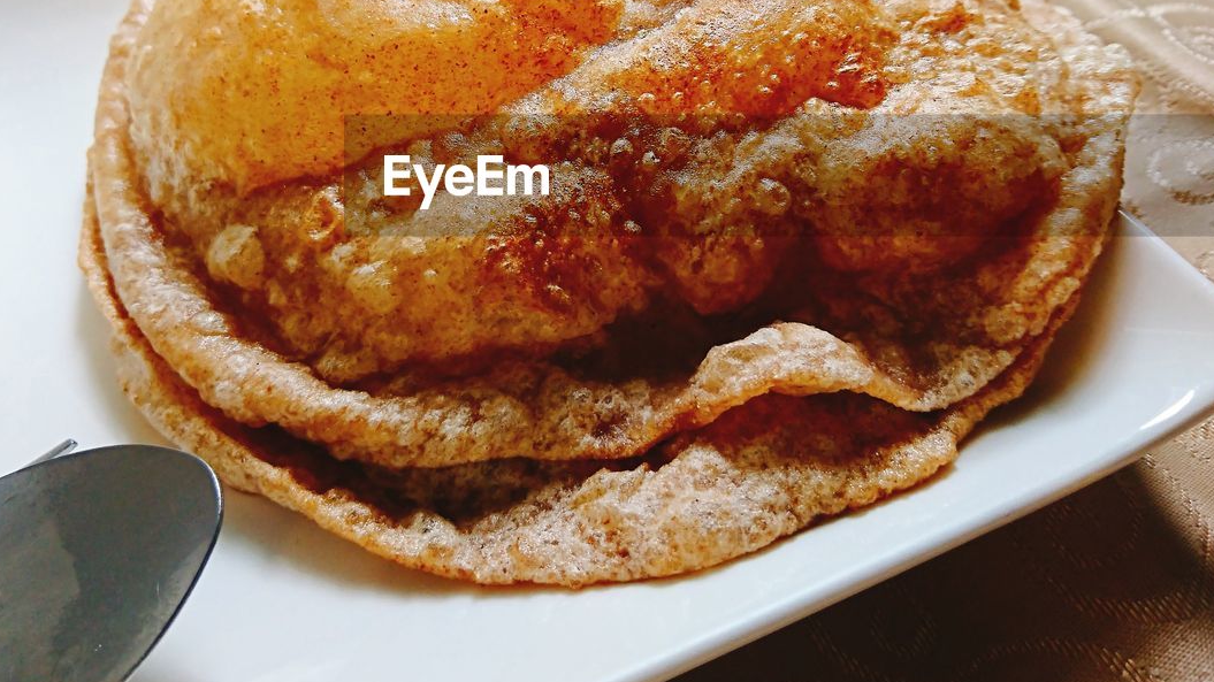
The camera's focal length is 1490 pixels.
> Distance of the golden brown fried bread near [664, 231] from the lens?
7.9 in.
